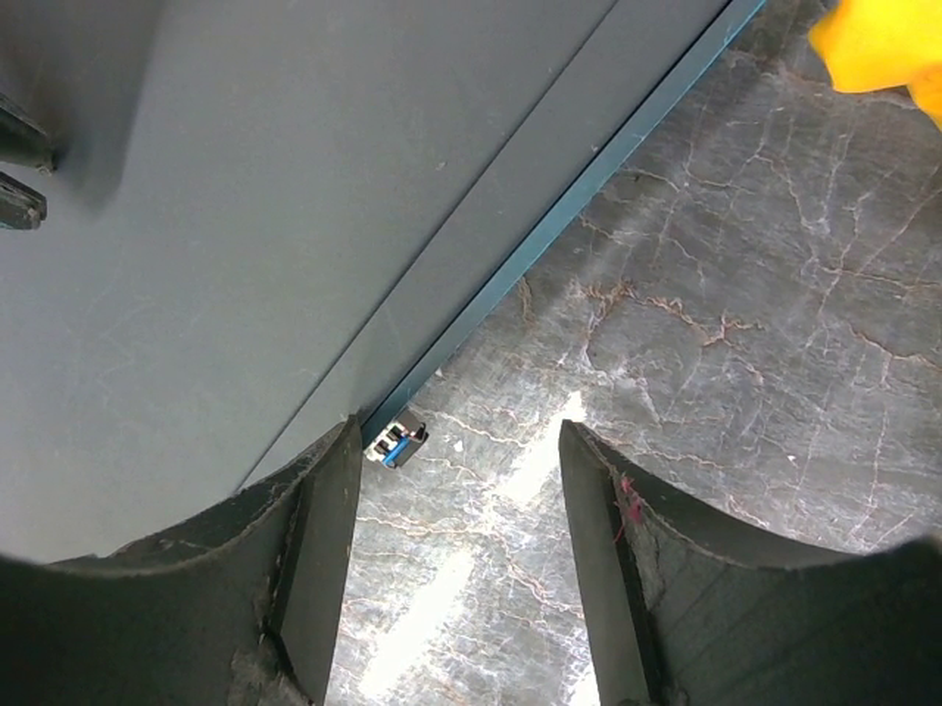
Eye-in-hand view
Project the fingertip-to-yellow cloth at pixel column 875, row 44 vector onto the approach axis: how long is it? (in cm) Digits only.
2.9
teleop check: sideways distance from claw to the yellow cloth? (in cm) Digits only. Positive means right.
7.6
